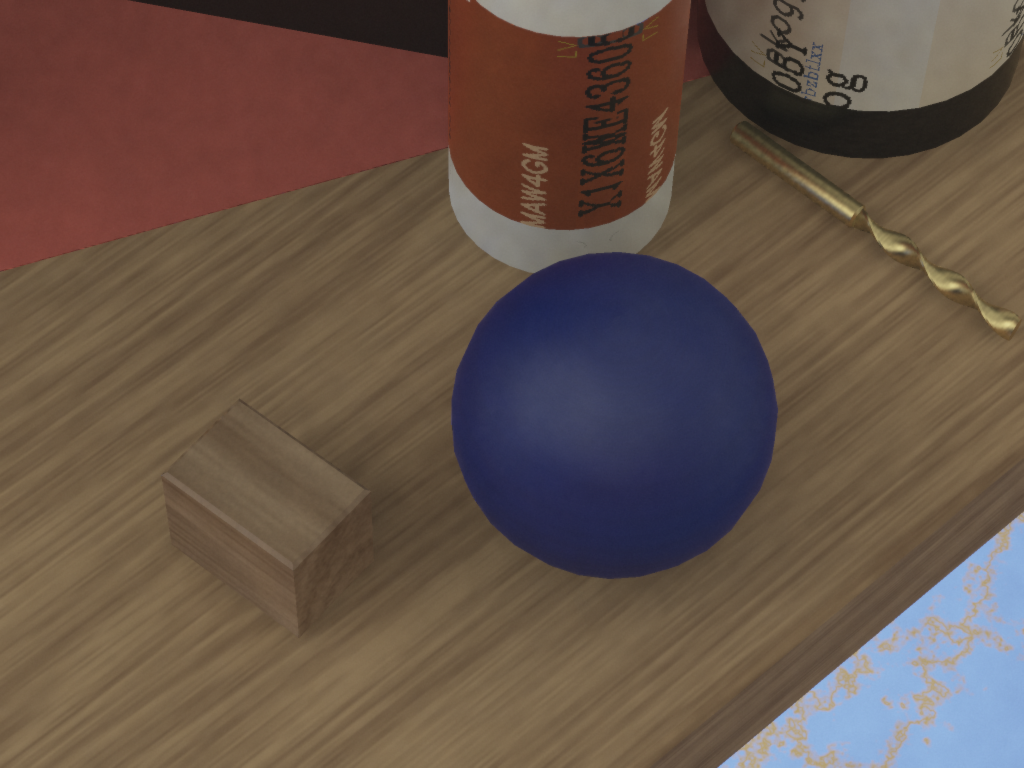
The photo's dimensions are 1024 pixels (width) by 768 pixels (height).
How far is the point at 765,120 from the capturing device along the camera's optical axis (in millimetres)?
608

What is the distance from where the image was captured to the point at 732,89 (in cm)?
61.0

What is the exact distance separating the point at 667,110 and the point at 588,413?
3.04 inches

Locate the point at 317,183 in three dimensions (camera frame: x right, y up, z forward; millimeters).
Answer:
(-38, 39, 602)

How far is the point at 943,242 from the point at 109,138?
163 millimetres

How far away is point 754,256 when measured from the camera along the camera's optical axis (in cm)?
59.4

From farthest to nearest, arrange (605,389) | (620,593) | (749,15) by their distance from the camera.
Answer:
(749,15) > (620,593) > (605,389)

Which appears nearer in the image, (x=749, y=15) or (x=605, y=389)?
(x=605, y=389)

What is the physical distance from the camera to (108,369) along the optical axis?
577mm

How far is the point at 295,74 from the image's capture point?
616mm

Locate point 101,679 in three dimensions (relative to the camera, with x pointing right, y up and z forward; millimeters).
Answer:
(-72, -52, 542)

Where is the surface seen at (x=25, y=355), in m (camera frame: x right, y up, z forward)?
(-0.091, 0.005, 0.579)

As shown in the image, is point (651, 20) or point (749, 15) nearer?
point (651, 20)

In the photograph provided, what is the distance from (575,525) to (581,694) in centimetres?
3.8

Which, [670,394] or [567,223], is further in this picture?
[567,223]

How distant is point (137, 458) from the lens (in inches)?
22.31

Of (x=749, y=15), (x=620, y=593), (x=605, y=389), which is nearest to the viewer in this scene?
(x=605, y=389)

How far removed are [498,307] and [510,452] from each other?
2.8cm

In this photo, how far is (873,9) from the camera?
57.0 centimetres

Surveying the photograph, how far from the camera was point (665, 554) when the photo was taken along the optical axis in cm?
52.6

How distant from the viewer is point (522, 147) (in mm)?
559

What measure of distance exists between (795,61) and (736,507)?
10.3 centimetres

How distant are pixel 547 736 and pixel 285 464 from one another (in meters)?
0.065
